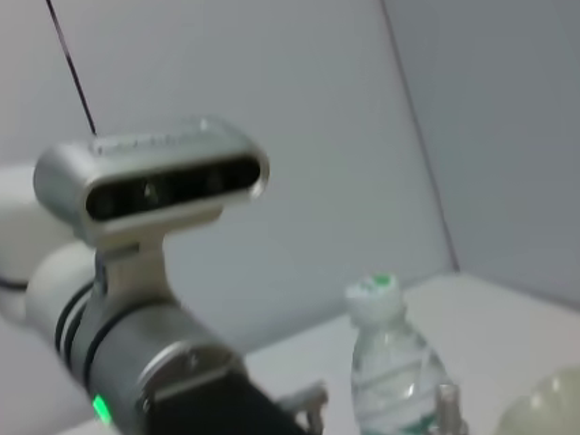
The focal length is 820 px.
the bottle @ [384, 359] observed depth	0.46 m
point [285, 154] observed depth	0.91 m
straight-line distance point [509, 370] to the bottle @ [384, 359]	0.29 m
